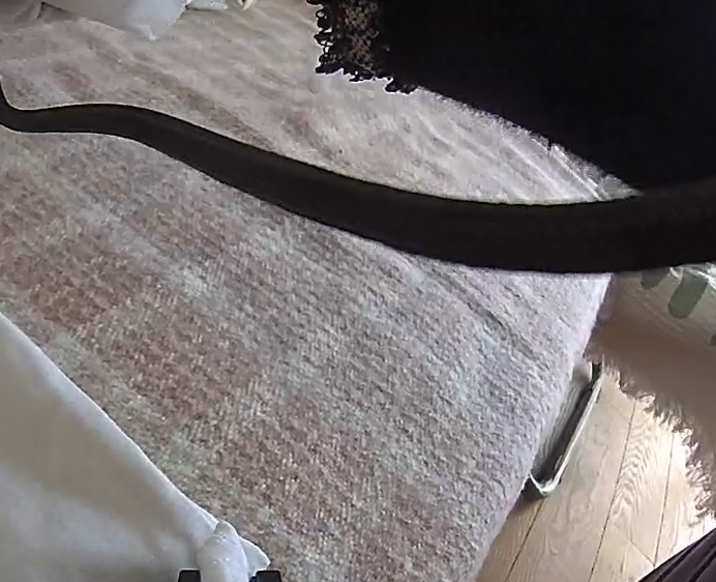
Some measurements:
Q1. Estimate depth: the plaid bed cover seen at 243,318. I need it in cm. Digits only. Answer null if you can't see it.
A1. 18.7

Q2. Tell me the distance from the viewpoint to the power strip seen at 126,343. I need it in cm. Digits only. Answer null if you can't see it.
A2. null

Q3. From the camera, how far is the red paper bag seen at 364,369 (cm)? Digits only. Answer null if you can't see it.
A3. null

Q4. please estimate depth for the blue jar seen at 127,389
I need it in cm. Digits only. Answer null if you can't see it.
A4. null

